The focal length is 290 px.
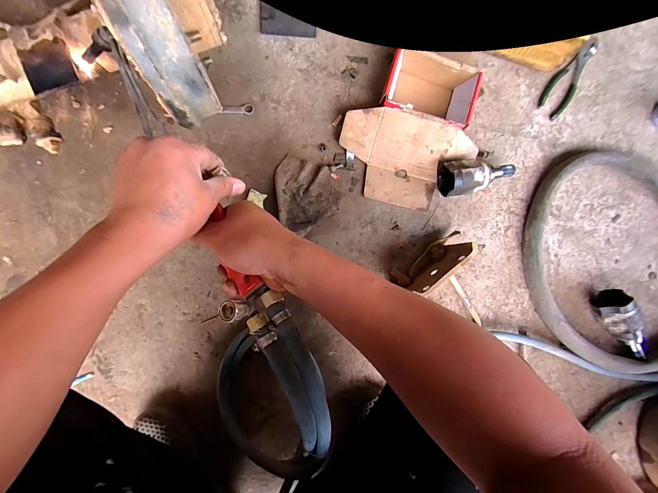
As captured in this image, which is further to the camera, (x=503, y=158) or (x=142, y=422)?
(x=503, y=158)

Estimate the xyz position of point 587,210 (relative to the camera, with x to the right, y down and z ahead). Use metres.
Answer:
(0.604, -0.085, 0.674)

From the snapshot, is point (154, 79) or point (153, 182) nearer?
point (153, 182)

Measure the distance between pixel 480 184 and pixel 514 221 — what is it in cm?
14.1

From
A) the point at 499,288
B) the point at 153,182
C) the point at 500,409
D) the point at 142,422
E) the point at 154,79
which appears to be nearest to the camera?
the point at 500,409

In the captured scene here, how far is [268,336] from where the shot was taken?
0.288 m

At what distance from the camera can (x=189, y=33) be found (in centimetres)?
43.6

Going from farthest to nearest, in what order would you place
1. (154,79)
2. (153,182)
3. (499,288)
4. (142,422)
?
(499,288) → (142,422) → (154,79) → (153,182)

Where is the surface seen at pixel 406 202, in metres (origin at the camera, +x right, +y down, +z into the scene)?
(0.173, -0.098, 0.642)

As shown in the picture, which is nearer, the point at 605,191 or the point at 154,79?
the point at 154,79

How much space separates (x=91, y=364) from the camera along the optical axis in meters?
0.564

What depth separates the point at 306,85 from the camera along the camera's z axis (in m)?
0.638

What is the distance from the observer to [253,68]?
63.0cm

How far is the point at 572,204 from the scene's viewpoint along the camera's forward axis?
67.5 centimetres

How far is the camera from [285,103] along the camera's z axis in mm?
634

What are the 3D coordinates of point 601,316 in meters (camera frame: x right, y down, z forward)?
(0.588, 0.151, 0.622)

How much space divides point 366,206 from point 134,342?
1.813ft

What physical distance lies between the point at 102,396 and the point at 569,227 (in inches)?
41.64

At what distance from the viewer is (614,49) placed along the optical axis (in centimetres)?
70.8

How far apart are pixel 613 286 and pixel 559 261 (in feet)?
0.453

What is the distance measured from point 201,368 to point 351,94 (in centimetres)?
66.4

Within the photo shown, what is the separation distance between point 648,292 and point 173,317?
1064 millimetres

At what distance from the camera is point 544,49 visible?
0.635 metres
